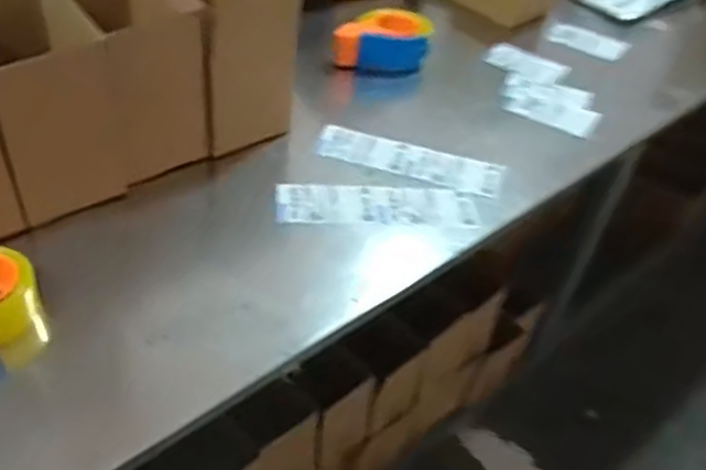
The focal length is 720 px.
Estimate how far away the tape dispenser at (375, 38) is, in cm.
119.6
